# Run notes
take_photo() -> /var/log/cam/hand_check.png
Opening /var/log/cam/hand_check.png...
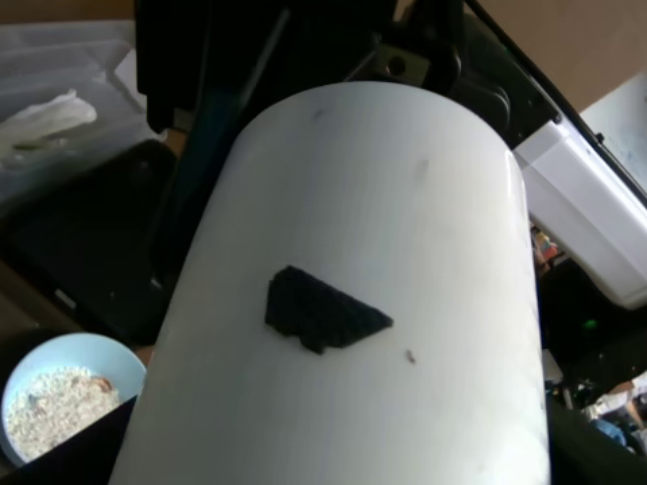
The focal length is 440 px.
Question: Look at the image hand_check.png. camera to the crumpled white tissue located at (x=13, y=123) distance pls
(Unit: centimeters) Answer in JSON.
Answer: {"answer_cm": 49.1}

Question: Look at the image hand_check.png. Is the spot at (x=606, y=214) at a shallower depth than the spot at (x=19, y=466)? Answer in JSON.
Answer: {"answer": true}

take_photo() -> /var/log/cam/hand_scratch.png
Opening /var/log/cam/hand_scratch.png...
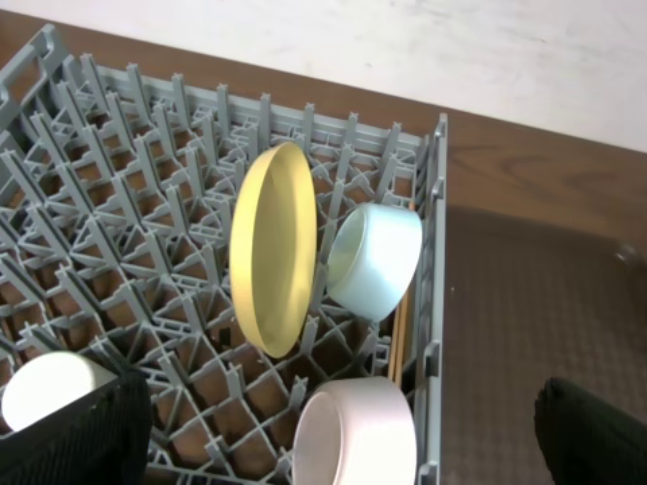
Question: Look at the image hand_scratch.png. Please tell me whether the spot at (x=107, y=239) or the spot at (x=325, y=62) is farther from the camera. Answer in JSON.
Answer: {"answer": "spot at (x=325, y=62)"}

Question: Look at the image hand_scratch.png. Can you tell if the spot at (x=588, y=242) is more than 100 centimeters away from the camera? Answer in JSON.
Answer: {"answer": false}

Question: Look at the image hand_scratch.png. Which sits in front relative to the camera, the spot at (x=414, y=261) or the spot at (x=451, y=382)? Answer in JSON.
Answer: {"answer": "spot at (x=414, y=261)"}

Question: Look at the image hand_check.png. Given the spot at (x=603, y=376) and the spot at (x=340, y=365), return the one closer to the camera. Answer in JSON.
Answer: {"answer": "spot at (x=340, y=365)"}

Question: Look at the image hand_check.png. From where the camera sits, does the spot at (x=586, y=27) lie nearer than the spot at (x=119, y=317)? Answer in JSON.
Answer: {"answer": false}

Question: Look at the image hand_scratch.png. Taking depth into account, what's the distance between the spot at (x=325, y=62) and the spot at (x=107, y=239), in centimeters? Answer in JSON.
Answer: {"answer_cm": 41.6}

